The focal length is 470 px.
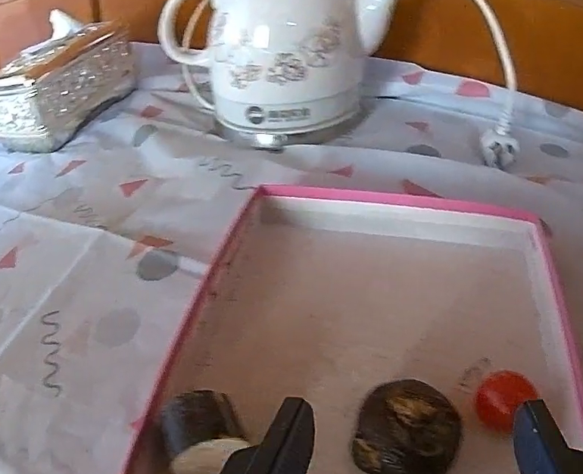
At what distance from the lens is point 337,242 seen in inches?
11.81

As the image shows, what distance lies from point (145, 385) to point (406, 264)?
16.8 cm

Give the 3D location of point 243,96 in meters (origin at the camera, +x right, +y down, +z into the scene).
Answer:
(-0.046, -0.122, 0.396)

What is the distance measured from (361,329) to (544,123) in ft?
1.091

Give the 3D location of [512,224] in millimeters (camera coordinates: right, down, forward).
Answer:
(139, -10, 272)

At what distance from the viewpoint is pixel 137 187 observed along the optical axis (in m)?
0.384

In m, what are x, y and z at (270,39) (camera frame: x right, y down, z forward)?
(-0.024, -0.162, 0.362)

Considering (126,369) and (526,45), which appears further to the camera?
(526,45)

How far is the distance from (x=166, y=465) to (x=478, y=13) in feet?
1.591

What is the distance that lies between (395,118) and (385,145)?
6.5 cm

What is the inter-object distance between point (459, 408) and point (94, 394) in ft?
0.622

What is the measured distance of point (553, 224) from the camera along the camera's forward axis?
0.991 ft

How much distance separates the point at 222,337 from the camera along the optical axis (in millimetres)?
245

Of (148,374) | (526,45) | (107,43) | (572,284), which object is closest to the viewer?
(148,374)

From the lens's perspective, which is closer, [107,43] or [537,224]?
[537,224]

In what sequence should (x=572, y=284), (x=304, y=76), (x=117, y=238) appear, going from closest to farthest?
(x=572, y=284)
(x=117, y=238)
(x=304, y=76)

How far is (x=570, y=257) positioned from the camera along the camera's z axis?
277mm

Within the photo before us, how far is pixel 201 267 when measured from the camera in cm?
29.5

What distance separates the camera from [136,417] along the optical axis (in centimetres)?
21.3

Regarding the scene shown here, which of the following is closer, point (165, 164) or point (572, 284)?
point (572, 284)

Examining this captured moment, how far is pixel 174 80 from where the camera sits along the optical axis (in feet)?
1.824

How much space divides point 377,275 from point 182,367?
127 millimetres

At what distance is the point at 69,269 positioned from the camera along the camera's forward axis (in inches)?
12.10
